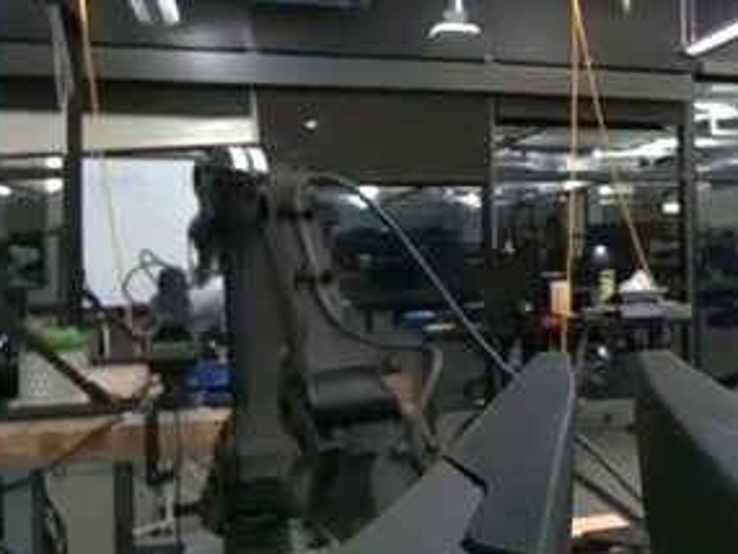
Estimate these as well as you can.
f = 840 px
Which is nearer to us in this shot, the spot at pixel x=387, y=475 or the spot at pixel x=260, y=32?
Answer:
spot at pixel x=387, y=475
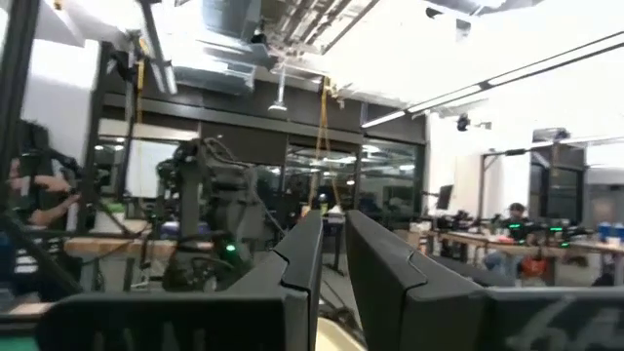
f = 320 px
Which is nearer to us in this shot, the spot at pixel x=269, y=109 or the spot at pixel x=326, y=55?
Answer:
spot at pixel x=326, y=55
